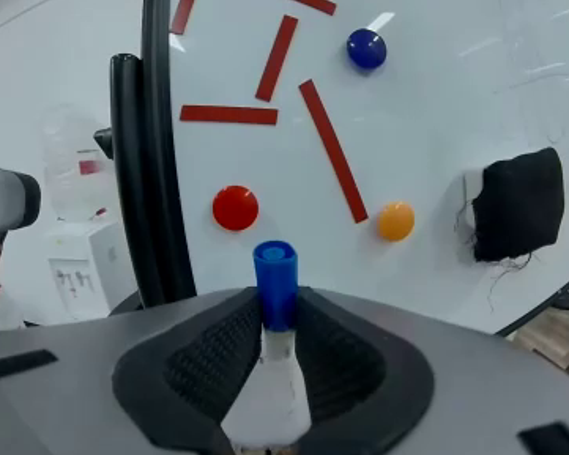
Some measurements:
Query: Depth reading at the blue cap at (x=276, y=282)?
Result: Measured from the camera, the blue cap at (x=276, y=282) is 11.0 centimeters away.
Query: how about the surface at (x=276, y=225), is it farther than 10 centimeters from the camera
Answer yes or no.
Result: Yes
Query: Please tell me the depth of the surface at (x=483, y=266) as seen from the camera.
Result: Relative to the camera, the surface at (x=483, y=266) sits at a depth of 20.2 centimeters.
